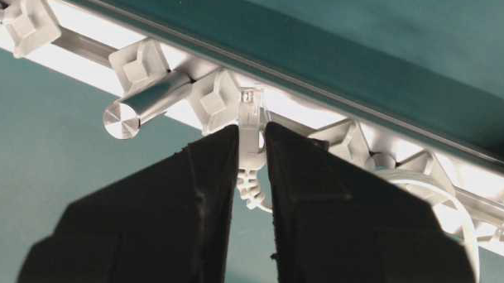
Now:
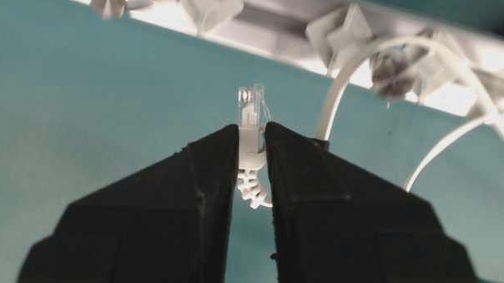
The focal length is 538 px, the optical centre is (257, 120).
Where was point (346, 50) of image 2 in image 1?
hidden
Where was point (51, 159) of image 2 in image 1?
[49, 214]
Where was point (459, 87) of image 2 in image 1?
[450, 208]
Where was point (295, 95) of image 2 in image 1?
hidden
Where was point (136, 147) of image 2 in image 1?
hidden
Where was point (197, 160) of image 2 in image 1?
on the gripper
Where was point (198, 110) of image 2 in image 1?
hidden
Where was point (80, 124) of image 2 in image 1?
[80, 185]
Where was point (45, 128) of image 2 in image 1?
[46, 185]
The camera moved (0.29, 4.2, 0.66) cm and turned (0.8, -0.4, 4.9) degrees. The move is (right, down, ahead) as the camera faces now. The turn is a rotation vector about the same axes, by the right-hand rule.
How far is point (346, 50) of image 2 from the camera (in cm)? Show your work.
Match in image 1: hidden, so can't triangulate
Depth ≈ 19.2 cm
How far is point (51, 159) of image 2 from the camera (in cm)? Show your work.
Match in image 1: (49, 214)
Lens distortion: small
Without the rotation = (49, 214) rotated by (-0.8, 0.4, -4.9) degrees = (62, 239)
Parallax in y = 239 − 159 = 80 px
Pixels from centre = 239 − 120 = 119 px
Depth = (focal length × move down − pixels from centre × move ahead) ÷ parallax = (538 × 4.2 − 119 × 0.66) ÷ 80 = (2259.6 − 78.54) ÷ 80 = 2181.06 ÷ 80 = 27.3 cm
